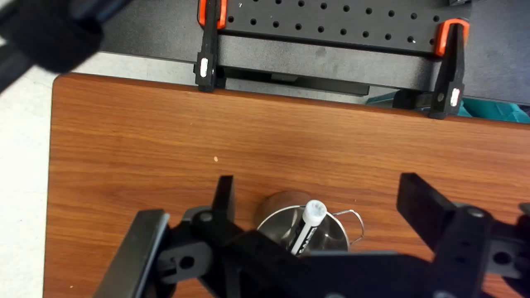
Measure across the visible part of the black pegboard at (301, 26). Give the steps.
Actual size ~ 23.8 cm
Edges: (225, 26), (437, 26)
Size in the image = 437 - 225 = 212 px
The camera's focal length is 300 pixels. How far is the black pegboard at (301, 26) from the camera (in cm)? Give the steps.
Distance = focal length * actual size / size in the image = 300 * 23.8 / 212 = 33.7 cm
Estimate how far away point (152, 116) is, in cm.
34.0
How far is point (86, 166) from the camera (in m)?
0.347
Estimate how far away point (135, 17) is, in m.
0.347
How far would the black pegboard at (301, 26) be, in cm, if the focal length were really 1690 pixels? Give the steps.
Distance = focal length * actual size / size in the image = 1690 * 23.8 / 212 = 189.7 cm
